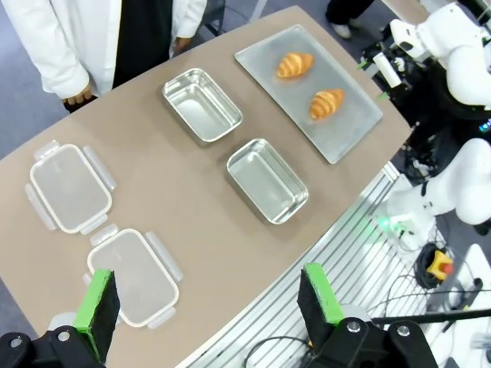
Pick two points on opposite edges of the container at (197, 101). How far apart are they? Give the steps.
Actual span: about 18.5 cm
Opposite edges: (176, 76), (225, 134)
Span in the image = sqrt((225 - 176)^2 + (134 - 76)^2) = 76 px
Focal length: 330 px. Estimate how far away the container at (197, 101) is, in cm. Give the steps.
Depth = focal length * actual span / span in the image = 330 * 18.5 / 76 = 80.3 cm
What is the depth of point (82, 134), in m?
0.725
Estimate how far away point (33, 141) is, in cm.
69.5
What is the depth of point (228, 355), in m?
0.760
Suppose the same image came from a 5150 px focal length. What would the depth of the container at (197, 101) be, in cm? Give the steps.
Depth = focal length * actual span / span in the image = 5150 * 18.5 / 76 = 1253.6 cm
